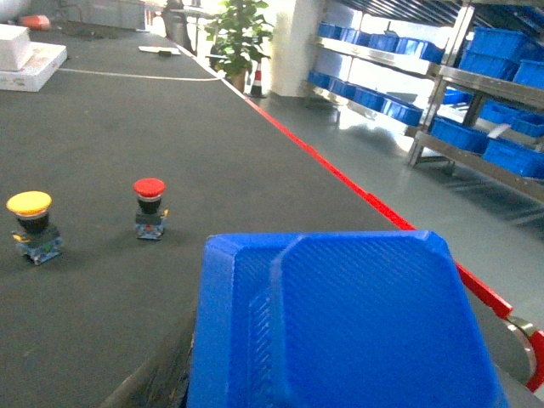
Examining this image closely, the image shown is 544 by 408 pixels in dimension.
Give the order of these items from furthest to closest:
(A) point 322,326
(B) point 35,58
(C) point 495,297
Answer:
(B) point 35,58 → (C) point 495,297 → (A) point 322,326

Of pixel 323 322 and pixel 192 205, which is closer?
pixel 323 322

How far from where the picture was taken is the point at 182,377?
0.227 feet

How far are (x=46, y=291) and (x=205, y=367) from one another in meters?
0.389

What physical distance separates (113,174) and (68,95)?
21.08 inches

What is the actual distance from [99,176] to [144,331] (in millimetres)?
368

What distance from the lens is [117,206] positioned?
530 mm

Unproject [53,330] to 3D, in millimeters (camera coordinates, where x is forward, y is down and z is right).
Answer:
(331, 114, -219)

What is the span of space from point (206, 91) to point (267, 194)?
0.789 m

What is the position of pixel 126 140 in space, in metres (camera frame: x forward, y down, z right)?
(0.769, -0.161, -0.344)

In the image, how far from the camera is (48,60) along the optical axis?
1.119 m

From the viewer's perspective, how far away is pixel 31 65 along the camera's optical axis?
1.013 m

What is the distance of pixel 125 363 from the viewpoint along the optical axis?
0.314m

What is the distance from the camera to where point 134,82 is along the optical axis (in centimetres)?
122.3

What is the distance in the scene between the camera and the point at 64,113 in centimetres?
85.7

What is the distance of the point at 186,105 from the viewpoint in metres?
1.076

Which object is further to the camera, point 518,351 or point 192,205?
point 192,205
